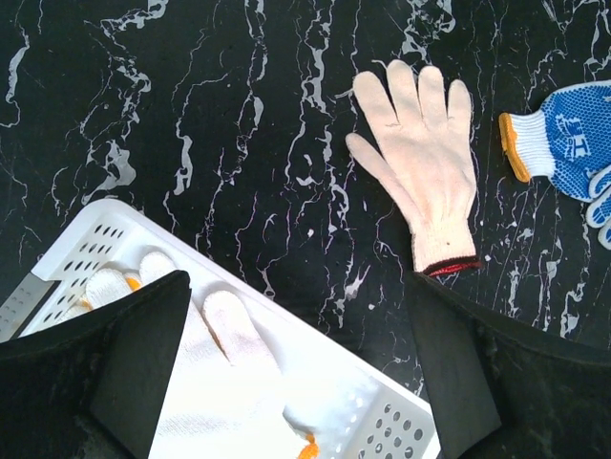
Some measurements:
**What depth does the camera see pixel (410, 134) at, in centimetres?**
About 36.4cm.

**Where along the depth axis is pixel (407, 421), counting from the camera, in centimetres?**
It's 29.5cm away.

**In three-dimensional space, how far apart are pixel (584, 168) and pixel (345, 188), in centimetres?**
That's roughly 27.6cm.

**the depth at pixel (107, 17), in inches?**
Pixel (107, 17) sits about 12.5in away.

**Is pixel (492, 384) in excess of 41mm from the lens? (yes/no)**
yes

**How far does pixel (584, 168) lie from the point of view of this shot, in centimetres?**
Somewhere near 40.5cm.

